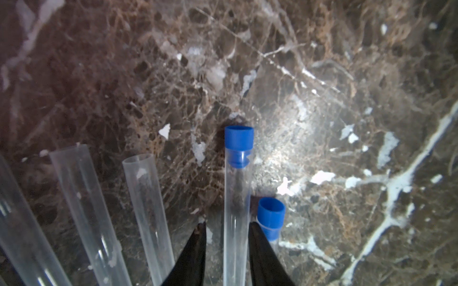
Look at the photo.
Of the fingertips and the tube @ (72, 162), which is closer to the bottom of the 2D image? the fingertips
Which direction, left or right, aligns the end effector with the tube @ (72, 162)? left
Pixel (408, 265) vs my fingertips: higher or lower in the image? lower
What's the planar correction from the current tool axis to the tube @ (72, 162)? left: 90 millimeters; up: 34 millimeters
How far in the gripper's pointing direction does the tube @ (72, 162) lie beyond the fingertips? 16 millimeters
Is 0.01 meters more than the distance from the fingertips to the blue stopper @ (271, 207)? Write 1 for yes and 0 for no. 0
